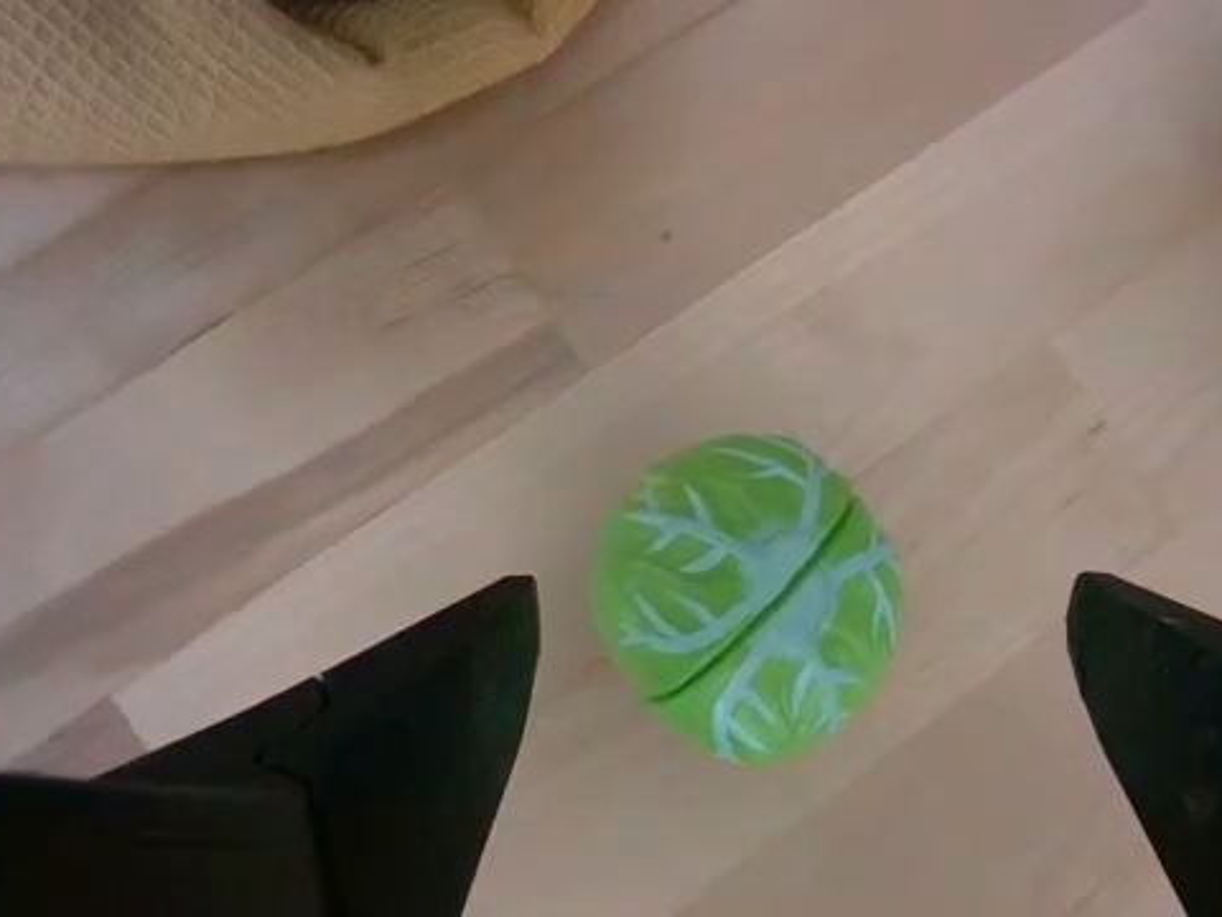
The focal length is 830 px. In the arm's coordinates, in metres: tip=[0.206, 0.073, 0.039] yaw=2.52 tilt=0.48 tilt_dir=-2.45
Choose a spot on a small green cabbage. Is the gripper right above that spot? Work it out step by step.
Small green cabbage: at (747, 597)
Where the gripper would land: (772, 607)
Gap right in the picture ~ -0.003 m
Gap up in the picture ~ 0.001 m
Picture right, in the arm's axes = (cos(yaw), sin(yaw)) = (cos(2.52), sin(2.52)) = (-0.813, 0.582)
Picture up, in the arm's axes = (-sin(yaw), cos(yaw)) = (-0.582, -0.813)
Move = gap right * picture right + gap up * picture up = -0.003 * (-0.813, 0.582) + 0.001 * (-0.582, -0.813) = (0.002, -0.003) m
Goal = tip + move = (0.206, 0.073) + (0.002, -0.003) = (0.208, 0.070) m
Length of the move = sqrt(0.002**2 + (-0.003)**2) = 0.004 m
Lined up (within 0.02 m)? 0.004 < 0.02, so yes
